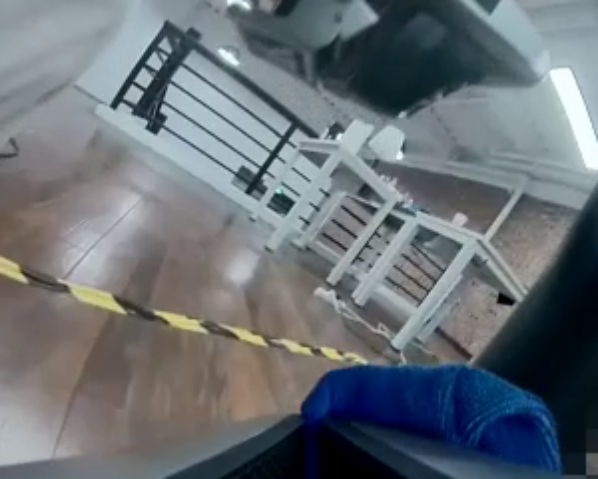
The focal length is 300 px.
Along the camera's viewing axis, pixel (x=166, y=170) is 1.99 m out.
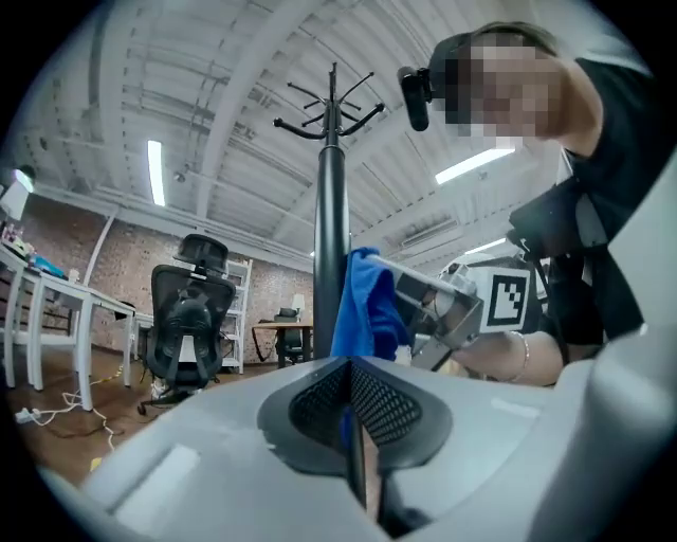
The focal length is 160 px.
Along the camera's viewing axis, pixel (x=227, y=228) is 2.64 m out.
